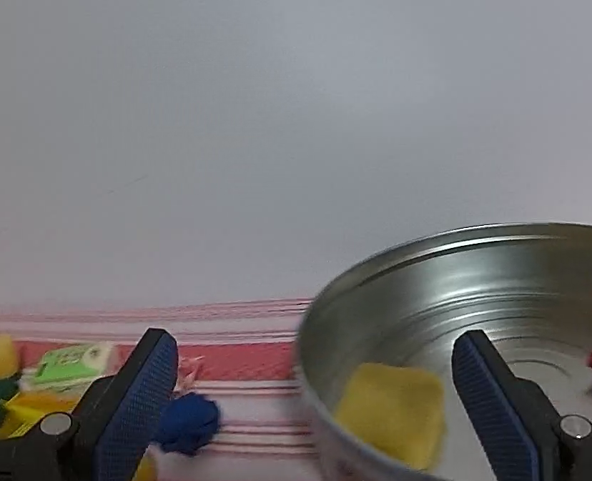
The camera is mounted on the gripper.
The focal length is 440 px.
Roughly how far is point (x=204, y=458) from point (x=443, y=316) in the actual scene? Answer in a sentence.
A string stretched from point (x=204, y=458) to point (x=443, y=316) would measure 186 mm.
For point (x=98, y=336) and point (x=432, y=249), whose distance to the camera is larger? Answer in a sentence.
Comparing point (x=432, y=249) and point (x=98, y=336), the more distant object is point (x=98, y=336).
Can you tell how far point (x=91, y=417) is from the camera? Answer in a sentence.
The depth of point (x=91, y=417) is 77 mm.
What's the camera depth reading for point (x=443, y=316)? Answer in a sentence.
As far as I can tell, point (x=443, y=316) is 300 mm from the camera.
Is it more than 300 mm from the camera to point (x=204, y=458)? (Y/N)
N
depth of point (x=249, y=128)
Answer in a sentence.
From the viewpoint of this photo, point (x=249, y=128) is 374 mm away.
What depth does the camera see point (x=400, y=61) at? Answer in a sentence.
The camera sees point (x=400, y=61) at a depth of 341 mm.
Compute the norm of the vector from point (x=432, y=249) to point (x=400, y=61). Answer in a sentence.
The segment joining point (x=432, y=249) and point (x=400, y=61) has a length of 160 mm.
